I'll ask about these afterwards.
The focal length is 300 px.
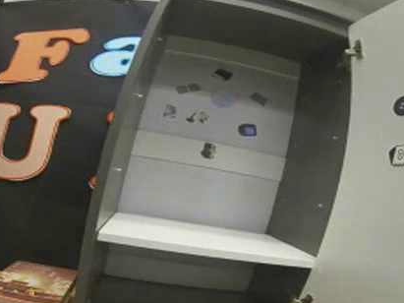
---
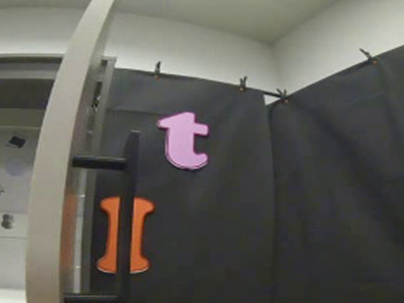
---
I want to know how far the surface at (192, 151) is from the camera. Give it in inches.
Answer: 35.4 inches
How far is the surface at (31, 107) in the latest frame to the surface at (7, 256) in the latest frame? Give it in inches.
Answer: 19.1 inches
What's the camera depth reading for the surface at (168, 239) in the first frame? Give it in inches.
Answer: 17.8 inches
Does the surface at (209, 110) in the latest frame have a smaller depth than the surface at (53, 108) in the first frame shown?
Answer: no
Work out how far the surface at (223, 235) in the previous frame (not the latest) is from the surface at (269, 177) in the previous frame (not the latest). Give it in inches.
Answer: 10.3 inches
